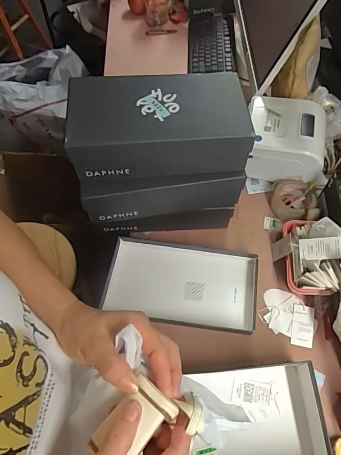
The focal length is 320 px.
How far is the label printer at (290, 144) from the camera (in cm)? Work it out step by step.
Edge pixels: (275, 97), (275, 181)
True size: about 20.6 cm
Size in pixels = 181 - 97 = 84 px
Distance from the camera = focal length * true size / size in pixels = 320 * 20.6 / 84 = 78.5 cm
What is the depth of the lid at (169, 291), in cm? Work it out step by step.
Edge pixels: (107, 275), (256, 295)
True size: about 31.1 cm
Size in pixels = sqrt((256 - 107)^2 + (295 - 275)^2) = 150 px
Distance from the camera = focal length * true size / size in pixels = 320 * 31.1 / 150 = 66.3 cm
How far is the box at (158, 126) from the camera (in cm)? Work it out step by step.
Edge pixels: (65, 130), (252, 122)
True size: about 33.3 cm
Size in pixels = sqrt((252 - 65)^2 + (130 - 122)^2) = 187 px
Distance from the camera = focal length * true size / size in pixels = 320 * 33.3 / 187 = 57.0 cm
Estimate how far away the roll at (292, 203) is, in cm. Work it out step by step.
Edge pixels: (270, 200), (317, 200)
True size: about 11.4 cm
Size in pixels = 317 - 270 = 47 px
Distance from the camera = focal length * true size / size in pixels = 320 * 11.4 / 47 = 77.6 cm
